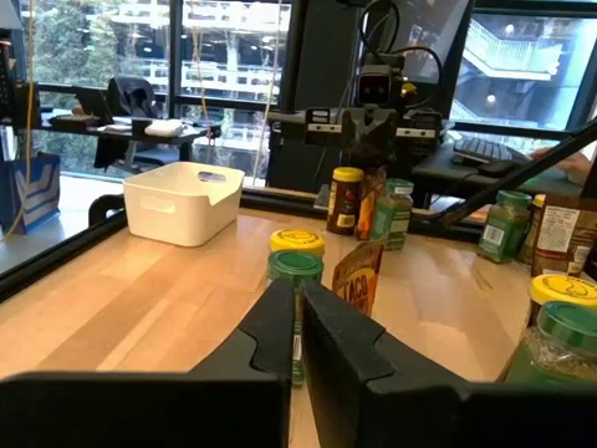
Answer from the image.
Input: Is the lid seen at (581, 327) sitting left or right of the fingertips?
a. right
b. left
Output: a. right
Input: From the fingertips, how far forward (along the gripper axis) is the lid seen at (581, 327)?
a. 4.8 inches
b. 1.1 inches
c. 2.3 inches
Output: a. 4.8 inches
